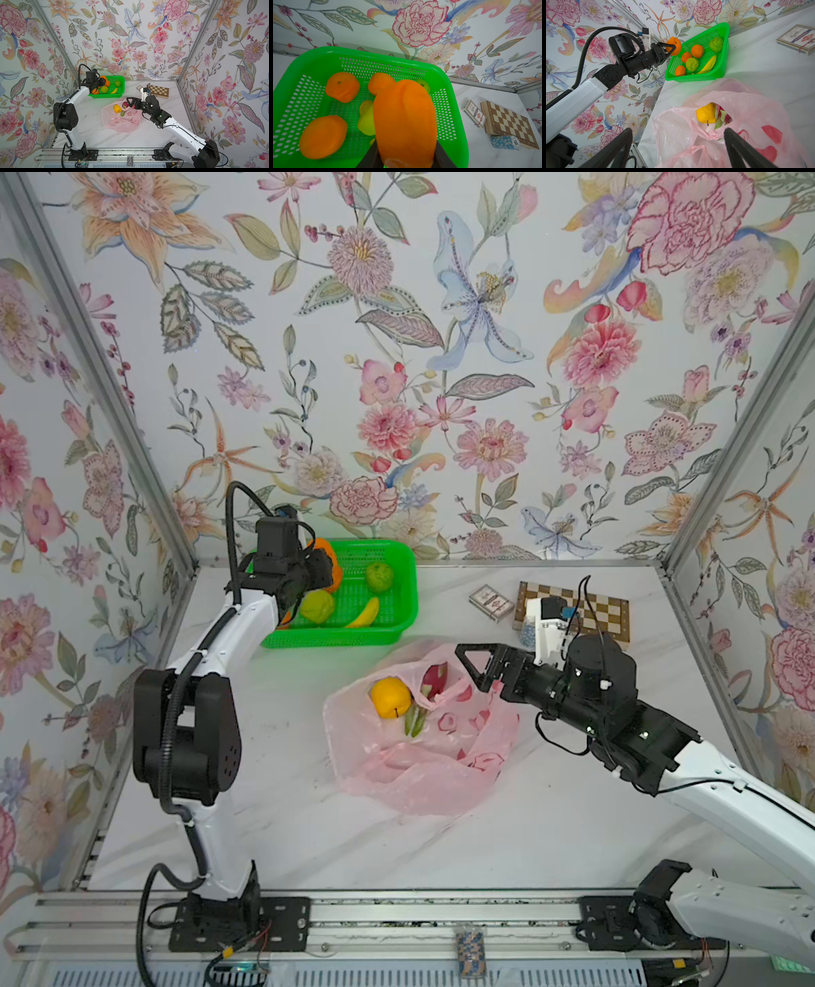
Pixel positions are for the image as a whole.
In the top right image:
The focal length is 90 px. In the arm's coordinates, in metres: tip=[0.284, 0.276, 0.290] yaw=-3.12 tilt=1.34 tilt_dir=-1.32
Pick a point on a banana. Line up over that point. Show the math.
Banana: pixel (707, 65)
Where the gripper would land: (752, 159)
Gap right in the image ≈ -0.011 m
Gap up in the image ≈ 0.331 m
Image right, in the arm's axes = (cos(yaw), sin(yaw)) = (cos(-3.12), sin(-3.12)) = (-1.000, -0.022)
Image up, in the arm's axes = (-sin(yaw), cos(yaw)) = (0.022, -1.000)
Move = gap right · image right + gap up · image up = -0.011 · (-1.000, -0.022) + 0.331 · (0.022, -1.000) = (0.018, -0.331) m
New position = tip + move = (0.284, 0.276) + (0.018, -0.331) = (0.302, -0.055) m
Distance to move = √(0.018² + (-0.331)²) = 0.331 m
Lined up to begin with (within 0.02 m)? 0.331 ≥ 0.02, so no
